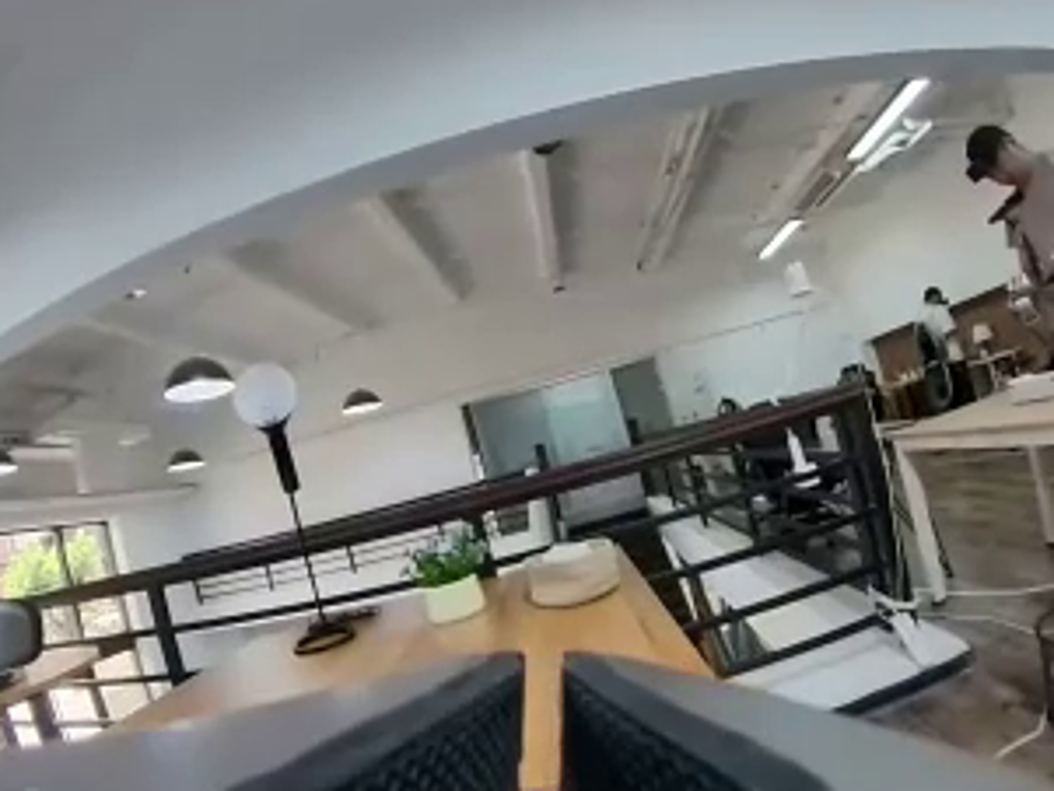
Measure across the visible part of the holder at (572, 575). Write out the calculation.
Real size ≈ 18.3 cm
Opposite edges: (527, 584), (616, 566)
Apparent size = √((616 − 527)² + (584 − 566)²) = 91 px
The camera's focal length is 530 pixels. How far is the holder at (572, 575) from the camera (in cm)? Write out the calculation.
Depth = focal length × real size ÷ apparent size = 530 × 18.3 ÷ 91 = 106.6 cm
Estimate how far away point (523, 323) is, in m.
7.092
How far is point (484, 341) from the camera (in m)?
7.083
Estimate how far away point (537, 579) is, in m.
1.035
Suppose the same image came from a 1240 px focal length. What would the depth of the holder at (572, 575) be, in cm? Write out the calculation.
Depth = focal length × real size ÷ apparent size = 1240 × 18.3 ÷ 91 = 249.4 cm
